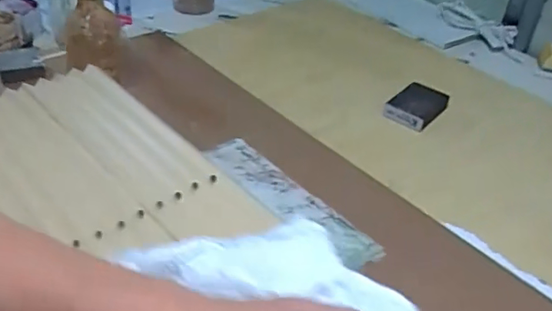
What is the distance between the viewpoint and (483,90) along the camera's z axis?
1004 mm

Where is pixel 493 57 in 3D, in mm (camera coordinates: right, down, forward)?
(460, -207, 1187)

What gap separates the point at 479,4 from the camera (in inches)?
49.67

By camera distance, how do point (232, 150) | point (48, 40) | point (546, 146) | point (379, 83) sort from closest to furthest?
point (232, 150), point (546, 146), point (379, 83), point (48, 40)

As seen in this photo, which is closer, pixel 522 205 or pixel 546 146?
pixel 522 205

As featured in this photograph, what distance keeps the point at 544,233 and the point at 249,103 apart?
1.482ft

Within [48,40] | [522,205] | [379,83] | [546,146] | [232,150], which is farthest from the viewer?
[48,40]

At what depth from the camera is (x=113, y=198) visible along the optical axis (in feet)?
1.69

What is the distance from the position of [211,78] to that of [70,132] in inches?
15.62

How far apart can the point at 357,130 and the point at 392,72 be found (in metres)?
0.19

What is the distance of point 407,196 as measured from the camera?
2.523 feet

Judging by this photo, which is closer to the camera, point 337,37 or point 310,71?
point 310,71

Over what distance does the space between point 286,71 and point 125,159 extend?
0.54 meters

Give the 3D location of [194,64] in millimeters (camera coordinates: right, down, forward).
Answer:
(-147, -164, 1015)

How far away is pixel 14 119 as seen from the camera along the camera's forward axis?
1.975 feet

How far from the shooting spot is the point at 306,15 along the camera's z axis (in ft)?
4.15

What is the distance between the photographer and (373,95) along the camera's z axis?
0.95 meters

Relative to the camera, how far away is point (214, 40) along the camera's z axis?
109.3cm

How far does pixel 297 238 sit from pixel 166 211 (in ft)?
0.46

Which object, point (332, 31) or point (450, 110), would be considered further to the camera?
point (332, 31)

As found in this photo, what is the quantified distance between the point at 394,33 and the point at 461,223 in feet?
1.88

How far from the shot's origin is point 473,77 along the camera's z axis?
105.2 centimetres

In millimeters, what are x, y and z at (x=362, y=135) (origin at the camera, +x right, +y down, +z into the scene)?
(132, -31, 860)
